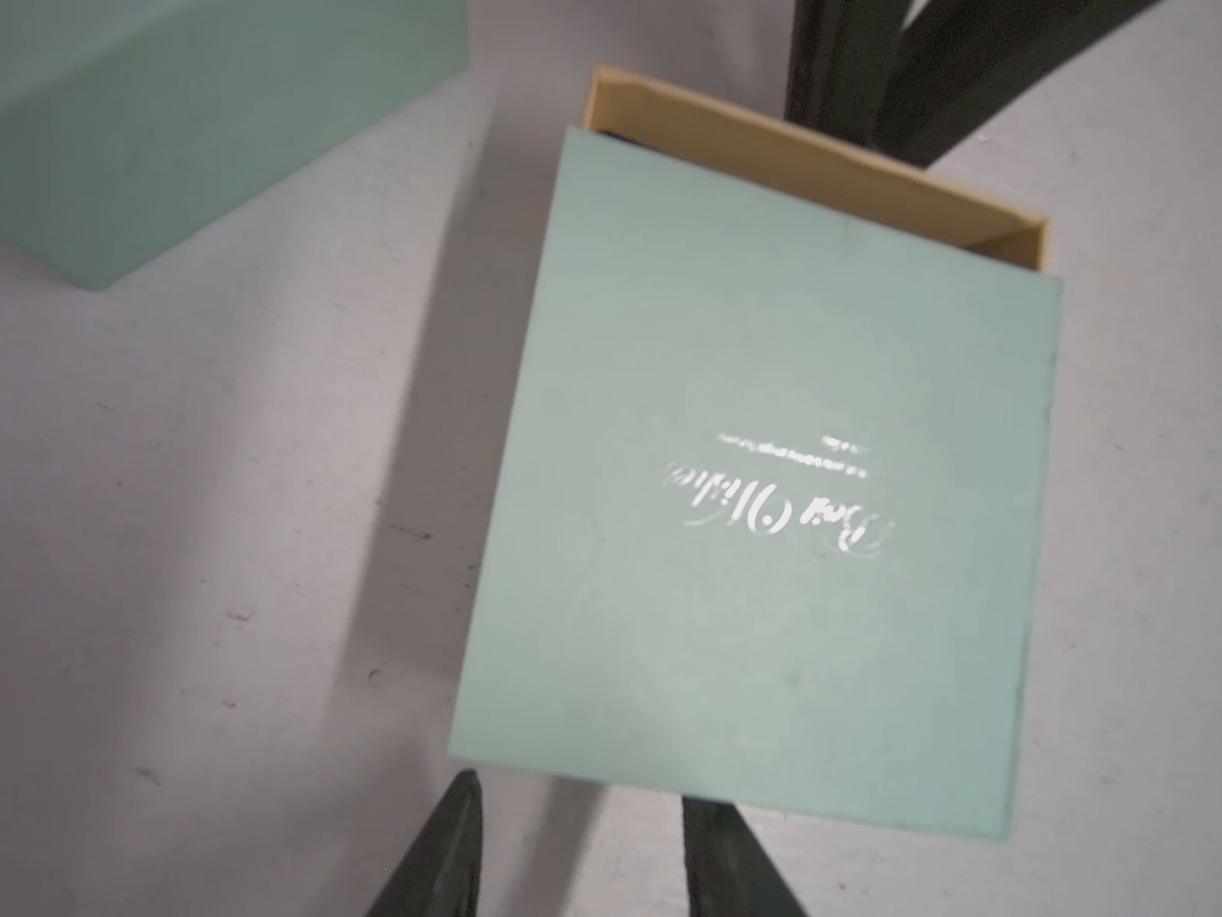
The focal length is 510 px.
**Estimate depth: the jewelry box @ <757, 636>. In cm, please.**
Looks like 8.5cm.

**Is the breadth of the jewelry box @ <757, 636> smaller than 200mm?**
Yes.

